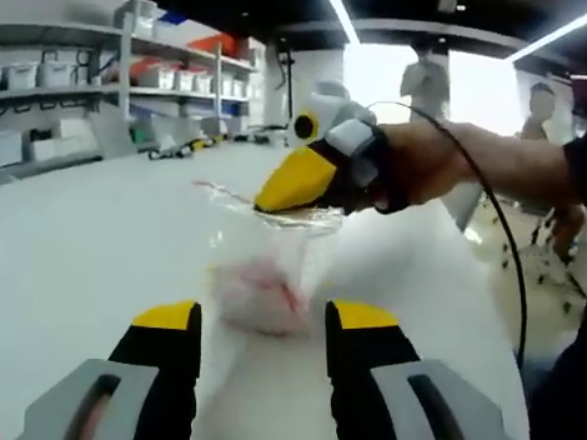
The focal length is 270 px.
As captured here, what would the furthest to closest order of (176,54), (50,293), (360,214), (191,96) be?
(191,96), (176,54), (360,214), (50,293)

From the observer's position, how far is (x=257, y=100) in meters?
4.61

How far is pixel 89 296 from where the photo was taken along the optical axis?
17.3 centimetres

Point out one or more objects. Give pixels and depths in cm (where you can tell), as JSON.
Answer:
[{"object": "cable", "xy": [508, 233]}, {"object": "white table", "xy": [46, 264], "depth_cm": 19.6}, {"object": "clear resealable bag", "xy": [265, 270]}]

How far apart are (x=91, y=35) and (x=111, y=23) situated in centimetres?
77.0

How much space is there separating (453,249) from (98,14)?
3.58m

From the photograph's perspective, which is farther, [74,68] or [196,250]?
[74,68]

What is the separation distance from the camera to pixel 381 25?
3.92 meters

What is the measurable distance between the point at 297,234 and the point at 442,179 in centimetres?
18.9

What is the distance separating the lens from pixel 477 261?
0.26 metres

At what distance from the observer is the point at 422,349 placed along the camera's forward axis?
15.3cm

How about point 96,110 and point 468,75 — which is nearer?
point 96,110

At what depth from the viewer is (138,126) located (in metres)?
2.35

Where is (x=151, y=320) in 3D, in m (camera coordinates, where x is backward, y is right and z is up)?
(-0.085, -0.052, -0.040)

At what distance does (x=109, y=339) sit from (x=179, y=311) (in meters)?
0.10

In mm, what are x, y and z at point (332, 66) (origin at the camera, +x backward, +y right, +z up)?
(-4979, 935, 3259)

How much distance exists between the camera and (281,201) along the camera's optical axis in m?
0.15

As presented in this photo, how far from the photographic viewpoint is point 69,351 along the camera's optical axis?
0.373ft
